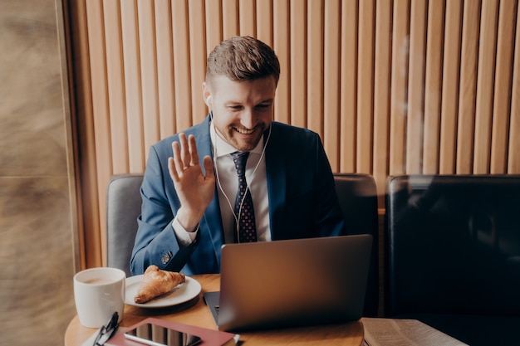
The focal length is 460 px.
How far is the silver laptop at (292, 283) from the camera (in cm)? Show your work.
Edges: (218, 290), (367, 279)
Real size ≈ 31.6 cm
Apparent size = √((367 - 218)² + (290 - 279)²) = 149 px
Distance = focal length × real size / apparent size = 460 × 31.6 / 149 = 97.6 cm
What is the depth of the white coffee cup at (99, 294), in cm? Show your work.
Edges: (99, 267), (99, 328)
Real size ≈ 13.5 cm
Apparent size = 328 - 267 = 61 px
Distance = focal length × real size / apparent size = 460 × 13.5 / 61 = 101.8 cm
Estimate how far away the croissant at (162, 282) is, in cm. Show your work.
Edges: (141, 281), (185, 281)
Real size ≈ 11.1 cm
Apparent size = 185 - 141 = 44 px
Distance = focal length × real size / apparent size = 460 × 11.1 / 44 = 116.0 cm
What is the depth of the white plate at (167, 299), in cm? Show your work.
Edges: (125, 288), (200, 292)
Real size ≈ 19.4 cm
Apparent size = √((200 - 125)² + (292 - 288)²) = 75 px
Distance = focal length × real size / apparent size = 460 × 19.4 / 75 = 119.0 cm
